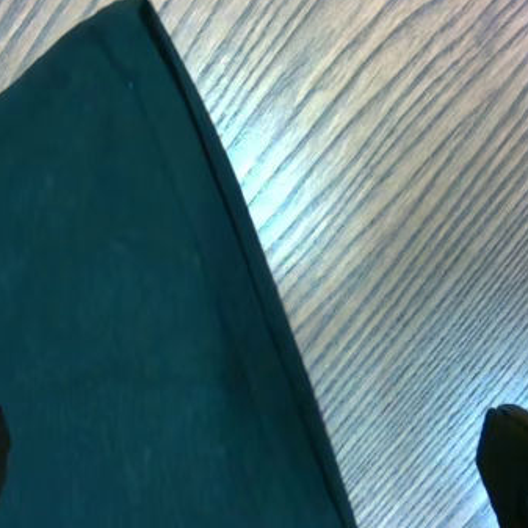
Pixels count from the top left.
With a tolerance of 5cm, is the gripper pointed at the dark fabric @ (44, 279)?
nope
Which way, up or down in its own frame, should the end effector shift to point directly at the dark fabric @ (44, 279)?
The gripper should go down.
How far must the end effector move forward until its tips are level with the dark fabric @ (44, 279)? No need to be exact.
About 0.12m, forward only.
